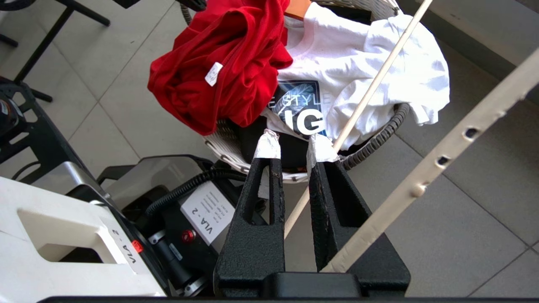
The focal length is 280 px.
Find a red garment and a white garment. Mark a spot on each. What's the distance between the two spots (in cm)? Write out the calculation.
Red garment: pixel (234, 35), depth ~ 38.6 cm
White garment: pixel (339, 49), depth ~ 40.9 cm
Offset across the image ~ 15.3 cm
Depth offset = 40.9 - 38.6 = 2.3 cm
Total distance = sqrt(offset across the image**2 + depth offset**2) = sqrt(15.3**2 + 2.3**2) = 15.5 cm
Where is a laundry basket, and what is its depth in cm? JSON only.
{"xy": [221, 141], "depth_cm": 49.4}
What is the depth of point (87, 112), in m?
1.06
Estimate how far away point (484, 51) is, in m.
0.56
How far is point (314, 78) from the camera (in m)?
0.40
